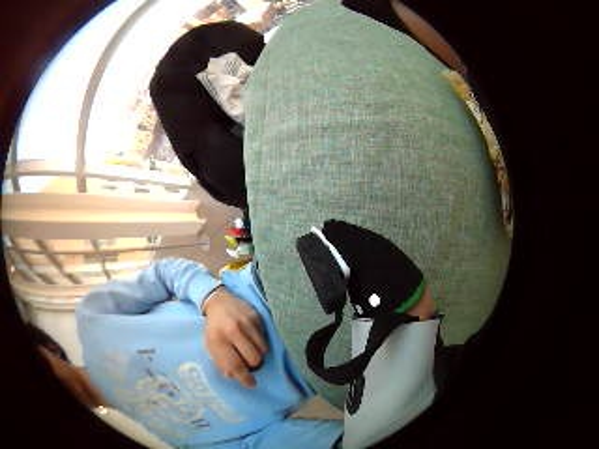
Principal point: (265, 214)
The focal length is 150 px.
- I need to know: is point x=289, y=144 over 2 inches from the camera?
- yes
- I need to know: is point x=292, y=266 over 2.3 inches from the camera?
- yes
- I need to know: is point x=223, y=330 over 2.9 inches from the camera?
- yes
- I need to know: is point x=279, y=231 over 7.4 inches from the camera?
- no
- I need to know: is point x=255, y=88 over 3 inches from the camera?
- yes
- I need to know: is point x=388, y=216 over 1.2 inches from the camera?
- yes
